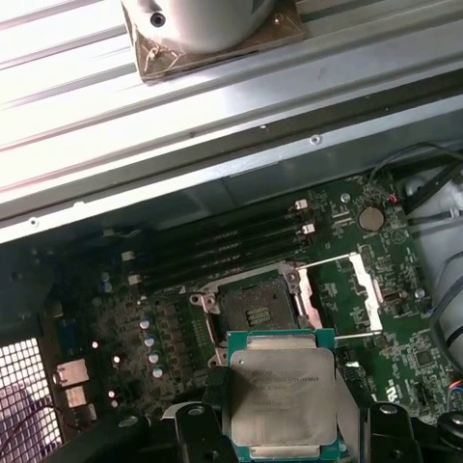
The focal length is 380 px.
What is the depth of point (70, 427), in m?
0.291
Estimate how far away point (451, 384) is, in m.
0.297
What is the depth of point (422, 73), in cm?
34.7
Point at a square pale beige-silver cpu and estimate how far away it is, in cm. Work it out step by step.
Pixel: (283, 390)
Endpoints: (281, 350), (284, 445)
Apparent size = sqrt((284 - 281)^2 + (445 - 350)^2) = 95 px
Physical size ≈ 3.7 cm
Distance from the camera = focal length * physical size / apparent size = 380 * 3.7 / 95 = 14.8 cm
